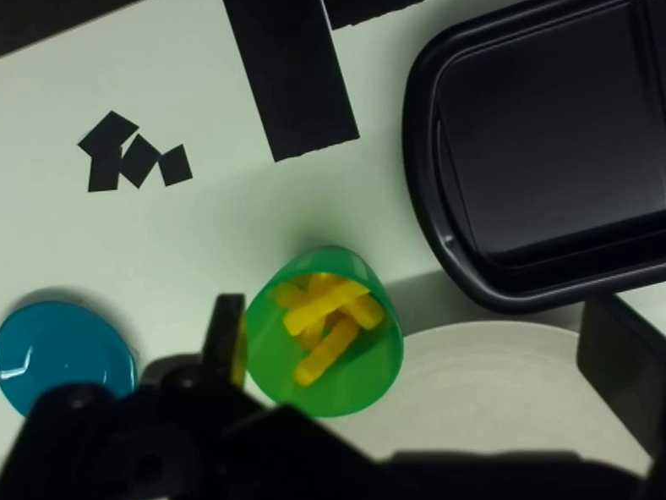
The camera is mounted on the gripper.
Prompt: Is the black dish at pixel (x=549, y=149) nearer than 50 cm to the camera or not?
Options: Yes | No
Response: Yes

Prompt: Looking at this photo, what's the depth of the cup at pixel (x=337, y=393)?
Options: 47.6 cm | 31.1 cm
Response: 31.1 cm

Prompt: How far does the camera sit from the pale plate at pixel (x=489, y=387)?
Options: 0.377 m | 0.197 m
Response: 0.377 m

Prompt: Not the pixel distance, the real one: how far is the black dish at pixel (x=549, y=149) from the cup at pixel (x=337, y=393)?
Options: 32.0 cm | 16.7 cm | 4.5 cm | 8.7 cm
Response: 16.7 cm

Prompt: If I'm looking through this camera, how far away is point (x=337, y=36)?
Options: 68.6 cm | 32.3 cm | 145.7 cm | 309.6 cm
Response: 32.3 cm

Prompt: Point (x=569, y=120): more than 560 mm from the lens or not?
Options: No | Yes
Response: No

